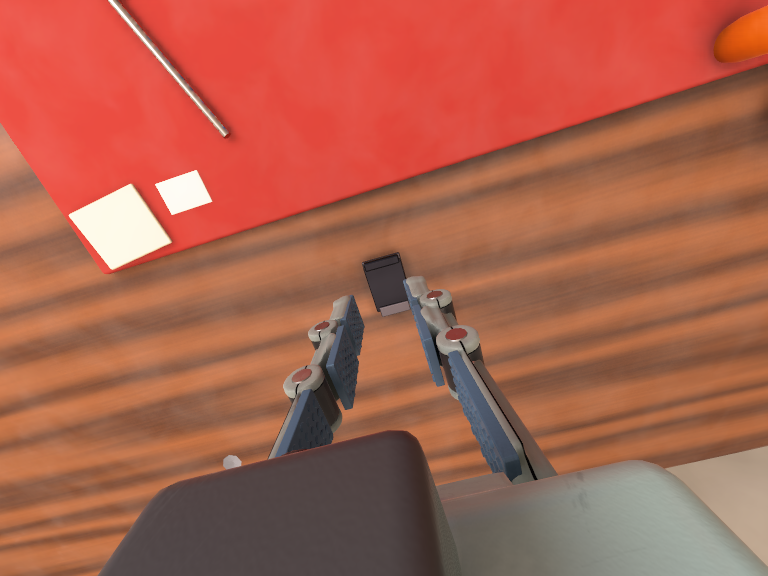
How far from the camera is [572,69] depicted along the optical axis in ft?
0.676

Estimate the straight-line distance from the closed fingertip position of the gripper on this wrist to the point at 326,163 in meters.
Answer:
0.130

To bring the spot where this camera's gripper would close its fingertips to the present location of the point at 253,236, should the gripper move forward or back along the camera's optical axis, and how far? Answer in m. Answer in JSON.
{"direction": "forward", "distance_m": 0.078}

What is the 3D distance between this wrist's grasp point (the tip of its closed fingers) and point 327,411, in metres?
0.066

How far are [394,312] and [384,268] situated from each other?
4.2 cm

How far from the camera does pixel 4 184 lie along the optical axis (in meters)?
0.230

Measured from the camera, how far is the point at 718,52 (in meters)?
0.201

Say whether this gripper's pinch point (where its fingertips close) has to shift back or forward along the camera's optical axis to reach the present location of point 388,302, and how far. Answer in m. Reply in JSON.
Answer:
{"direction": "forward", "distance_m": 0.096}

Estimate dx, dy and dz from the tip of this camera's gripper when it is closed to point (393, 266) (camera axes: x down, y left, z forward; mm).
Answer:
(-36, -8, 83)

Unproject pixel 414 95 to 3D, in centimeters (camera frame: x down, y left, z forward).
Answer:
(-13.5, -2.1, 20.9)

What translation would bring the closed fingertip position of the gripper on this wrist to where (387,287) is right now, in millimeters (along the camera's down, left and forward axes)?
(-18, -3, 90)

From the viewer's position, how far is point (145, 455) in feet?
1.097

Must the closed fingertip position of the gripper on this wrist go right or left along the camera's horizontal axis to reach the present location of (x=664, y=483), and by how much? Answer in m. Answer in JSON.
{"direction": "right", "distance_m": 0.036}

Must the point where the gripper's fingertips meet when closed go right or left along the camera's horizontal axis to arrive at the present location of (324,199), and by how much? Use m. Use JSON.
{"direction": "left", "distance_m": 0.047}

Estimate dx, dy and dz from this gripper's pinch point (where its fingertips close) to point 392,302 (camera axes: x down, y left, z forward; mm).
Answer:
(-5, -8, 97)

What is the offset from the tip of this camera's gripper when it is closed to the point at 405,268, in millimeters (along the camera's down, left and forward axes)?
(-35, -19, 91)

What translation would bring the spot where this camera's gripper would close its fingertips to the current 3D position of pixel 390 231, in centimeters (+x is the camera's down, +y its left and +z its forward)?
(-6.5, -0.5, 7.9)

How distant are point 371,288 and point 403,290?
2.8cm

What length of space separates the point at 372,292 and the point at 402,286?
1.06 inches

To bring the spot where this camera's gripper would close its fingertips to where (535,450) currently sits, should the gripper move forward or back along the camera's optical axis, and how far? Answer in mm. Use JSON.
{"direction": "back", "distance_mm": 100}
